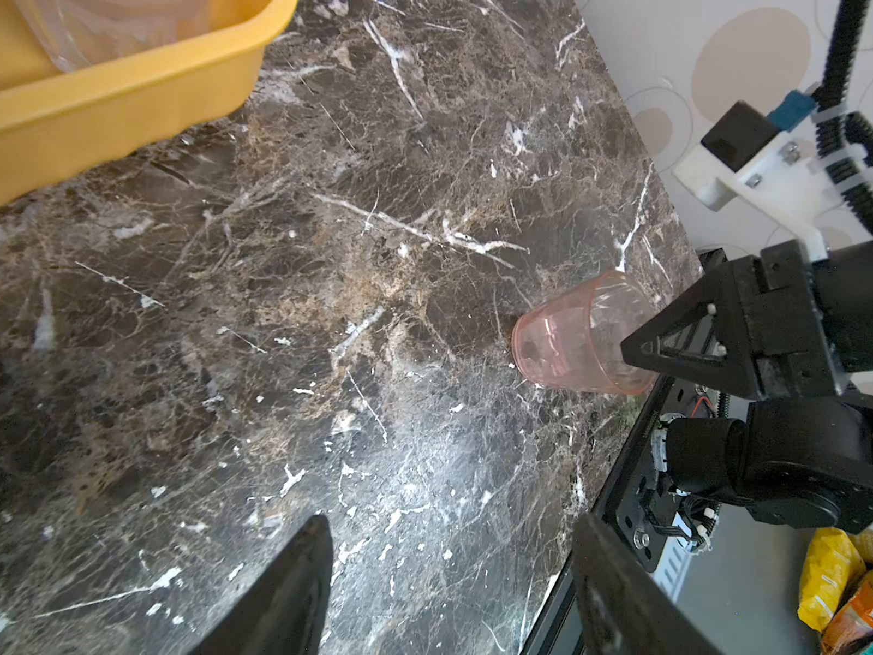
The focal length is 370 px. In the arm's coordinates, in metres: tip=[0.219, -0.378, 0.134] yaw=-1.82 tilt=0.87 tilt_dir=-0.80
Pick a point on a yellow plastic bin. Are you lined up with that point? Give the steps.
Yellow plastic bin: pixel (29, 124)
Spot straight below the gripper: (325, 481)
Offset right in the picture ≈ -0.108 m
Offset up in the picture ≈ 0.104 m
Picture right, in the arm's axes = (cos(yaw), sin(yaw)) = (cos(-1.82), sin(-1.82)) = (-0.247, -0.969)
Picture up, in the arm's axes = (-sin(yaw), cos(yaw)) = (0.969, -0.247)
Move = offset right × picture right + offset up × picture up = -0.108 × (-0.247, -0.969) + 0.104 × (0.969, -0.247) = (0.127, 0.079) m
Goal = tip + move = (0.219, -0.378) + (0.127, 0.079) = (0.346, -0.299) m
Length of the move = √(0.127² + 0.079²) = 0.150 m
Lined up (within 0.02 m)? 0.150 ≥ 0.02, so no
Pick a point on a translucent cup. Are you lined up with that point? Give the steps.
Translucent cup: pixel (568, 337)
Spot straight below the gripper: (325, 481)
Offset right in the picture ≈ 0.127 m
Offset up in the picture ≈ 0.076 m
Picture right, in the arm's axes = (cos(yaw), sin(yaw)) = (cos(-1.82), sin(-1.82)) = (-0.247, -0.969)
Picture up, in the arm's axes = (-sin(yaw), cos(yaw)) = (0.969, -0.247)
Move = offset right × picture right + offset up × picture up = 0.127 × (-0.247, -0.969) + 0.076 × (0.969, -0.247) = (0.042, -0.142) m
Goal = tip + move = (0.219, -0.378) + (0.042, -0.142) = (0.261, -0.520) m
Length of the move = √(0.042² + (-0.142)²) = 0.148 m
Lined up (within 0.02 m)? 0.148 ≥ 0.02, so no
